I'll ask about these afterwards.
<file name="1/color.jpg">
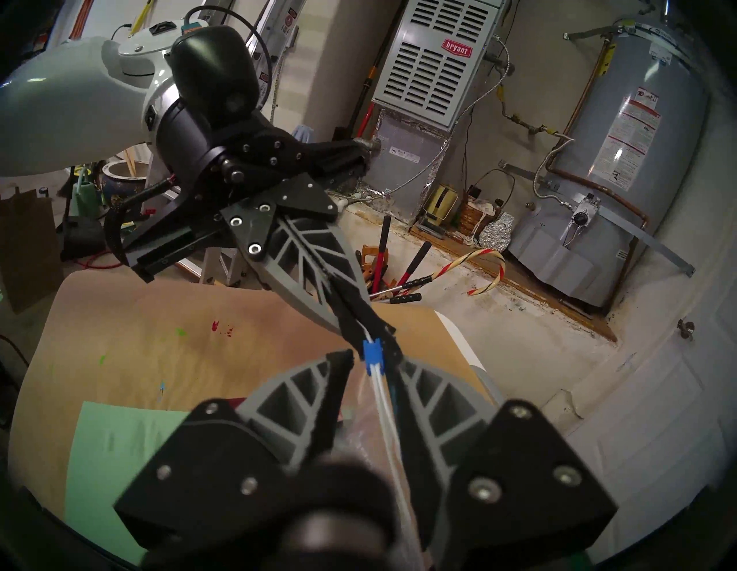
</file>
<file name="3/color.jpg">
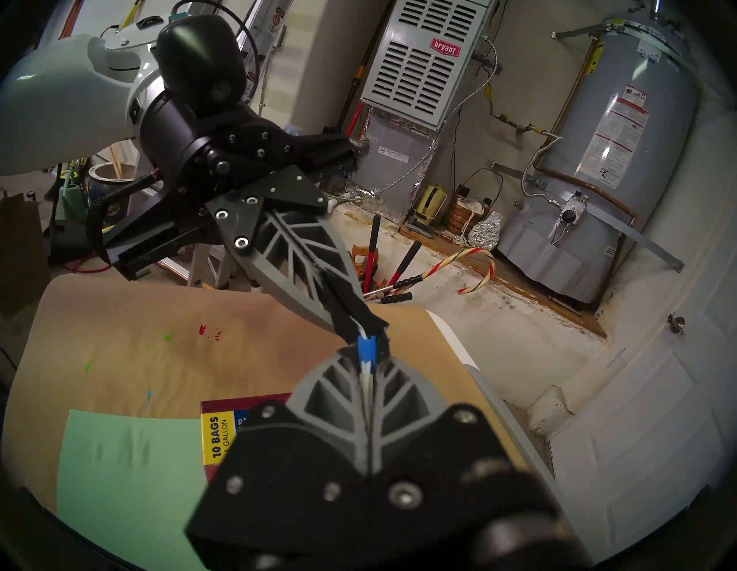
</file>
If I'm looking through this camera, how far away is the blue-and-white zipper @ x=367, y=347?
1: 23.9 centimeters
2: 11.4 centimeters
2

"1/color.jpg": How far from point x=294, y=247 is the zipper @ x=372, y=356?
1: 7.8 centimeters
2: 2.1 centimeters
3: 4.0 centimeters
1

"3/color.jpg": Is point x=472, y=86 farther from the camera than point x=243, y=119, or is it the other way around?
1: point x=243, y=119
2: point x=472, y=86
2

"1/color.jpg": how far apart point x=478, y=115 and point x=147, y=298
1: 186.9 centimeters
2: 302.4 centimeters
1

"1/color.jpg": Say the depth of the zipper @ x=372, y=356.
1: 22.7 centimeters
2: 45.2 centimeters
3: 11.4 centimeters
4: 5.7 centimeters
3

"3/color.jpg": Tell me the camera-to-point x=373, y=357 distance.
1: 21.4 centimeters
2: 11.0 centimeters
2

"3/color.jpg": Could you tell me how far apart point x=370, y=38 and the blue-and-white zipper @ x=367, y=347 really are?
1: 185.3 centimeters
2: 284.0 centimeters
1

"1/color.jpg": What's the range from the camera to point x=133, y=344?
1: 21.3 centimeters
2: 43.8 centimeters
1

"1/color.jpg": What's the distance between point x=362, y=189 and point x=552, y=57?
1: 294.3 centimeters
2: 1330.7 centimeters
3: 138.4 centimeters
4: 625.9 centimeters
3

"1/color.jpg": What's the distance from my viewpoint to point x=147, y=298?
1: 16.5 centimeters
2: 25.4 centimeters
2

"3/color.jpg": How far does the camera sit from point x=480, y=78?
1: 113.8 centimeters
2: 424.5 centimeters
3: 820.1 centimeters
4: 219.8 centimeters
1

